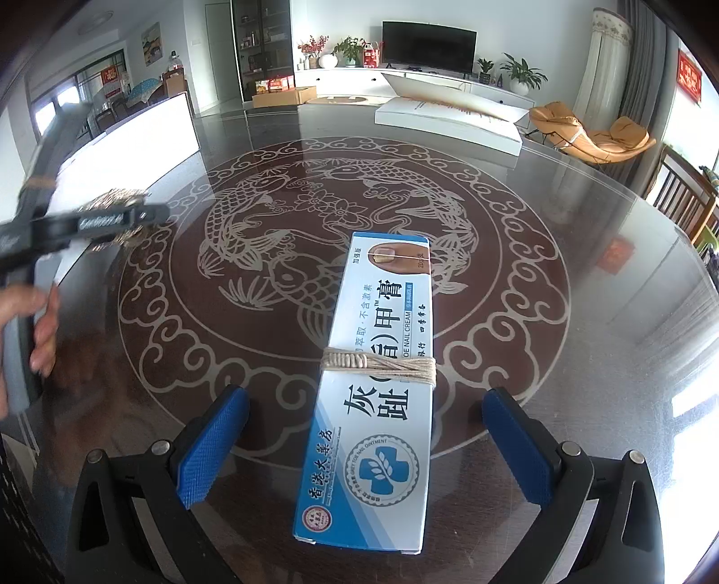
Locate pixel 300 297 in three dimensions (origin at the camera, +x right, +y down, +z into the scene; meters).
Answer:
(-0.034, -0.006, 0.145)

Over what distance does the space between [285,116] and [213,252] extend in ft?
1.16

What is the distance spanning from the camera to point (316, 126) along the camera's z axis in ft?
1.06

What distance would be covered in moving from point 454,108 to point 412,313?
39.7 cm

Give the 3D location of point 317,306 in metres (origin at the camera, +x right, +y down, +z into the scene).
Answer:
(-0.024, -0.001, 0.142)

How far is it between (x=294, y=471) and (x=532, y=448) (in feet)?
0.29

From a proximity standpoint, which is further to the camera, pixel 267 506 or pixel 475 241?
pixel 475 241

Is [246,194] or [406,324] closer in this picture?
[406,324]

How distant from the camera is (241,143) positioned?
0.30m

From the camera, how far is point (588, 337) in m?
0.13

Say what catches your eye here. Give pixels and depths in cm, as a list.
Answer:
- glossy tabletop (584,360): 12.0 cm

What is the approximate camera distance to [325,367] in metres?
0.10

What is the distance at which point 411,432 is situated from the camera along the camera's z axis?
0.271 ft

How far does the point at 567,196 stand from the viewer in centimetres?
23.5

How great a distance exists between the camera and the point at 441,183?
0.22 meters

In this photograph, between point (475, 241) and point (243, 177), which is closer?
point (475, 241)

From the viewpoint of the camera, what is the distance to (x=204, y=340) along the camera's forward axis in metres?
0.13

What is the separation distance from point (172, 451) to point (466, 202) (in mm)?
239
